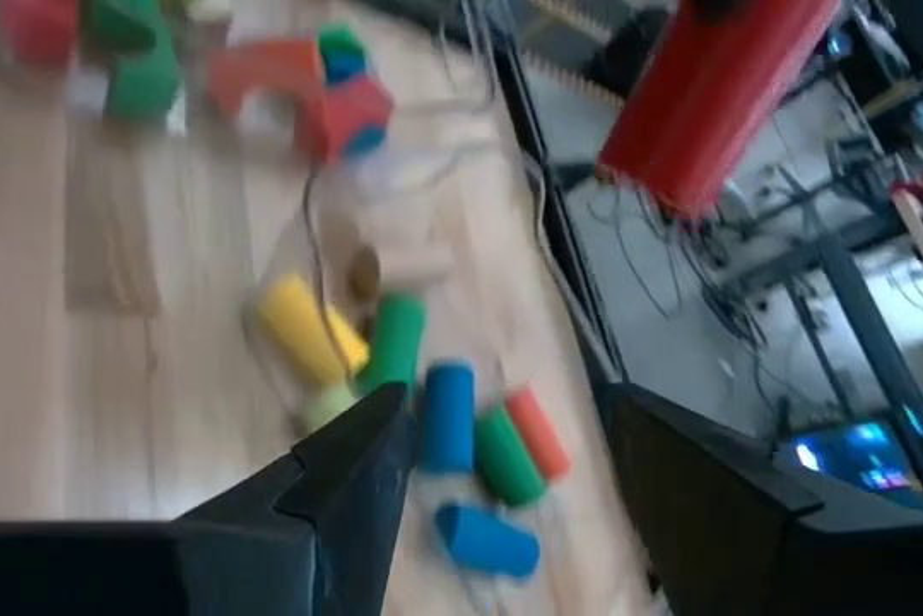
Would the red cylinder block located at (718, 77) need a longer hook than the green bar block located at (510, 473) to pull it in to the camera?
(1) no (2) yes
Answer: (1) no
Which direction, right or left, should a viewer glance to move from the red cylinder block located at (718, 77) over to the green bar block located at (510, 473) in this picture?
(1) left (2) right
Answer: (1) left
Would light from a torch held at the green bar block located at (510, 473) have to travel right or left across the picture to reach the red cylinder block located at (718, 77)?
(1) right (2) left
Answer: (1) right
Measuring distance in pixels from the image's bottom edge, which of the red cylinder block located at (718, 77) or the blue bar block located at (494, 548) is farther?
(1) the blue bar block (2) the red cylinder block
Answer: (2) the red cylinder block
